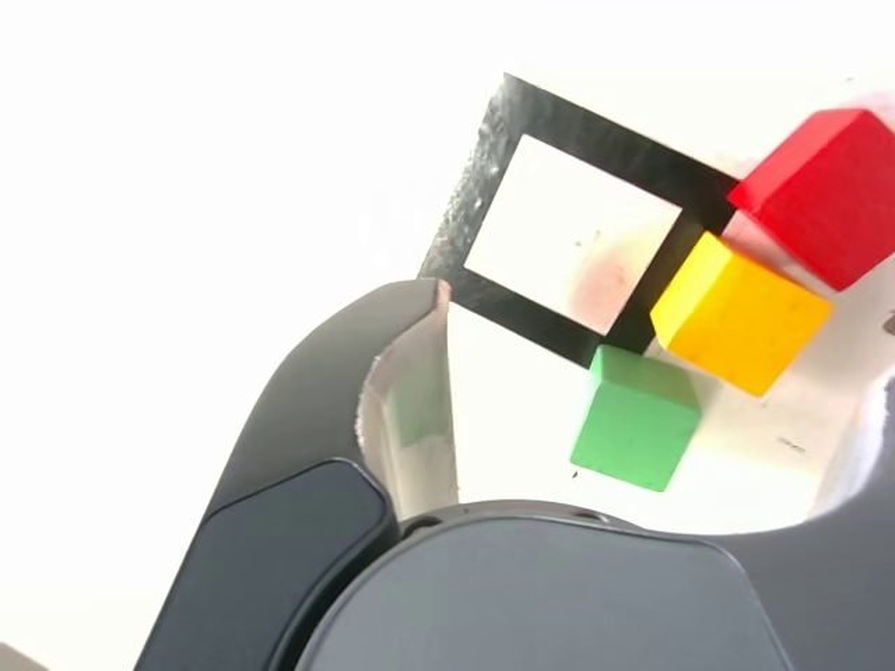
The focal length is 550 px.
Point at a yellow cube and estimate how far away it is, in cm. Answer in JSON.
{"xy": [729, 315], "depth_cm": 18.7}
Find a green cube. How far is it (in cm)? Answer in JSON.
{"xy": [645, 415], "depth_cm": 20.9}
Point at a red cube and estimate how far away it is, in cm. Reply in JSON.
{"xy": [821, 195], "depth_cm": 16.8}
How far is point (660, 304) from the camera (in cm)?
22.4
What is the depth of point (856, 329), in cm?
21.5
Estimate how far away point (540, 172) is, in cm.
22.4
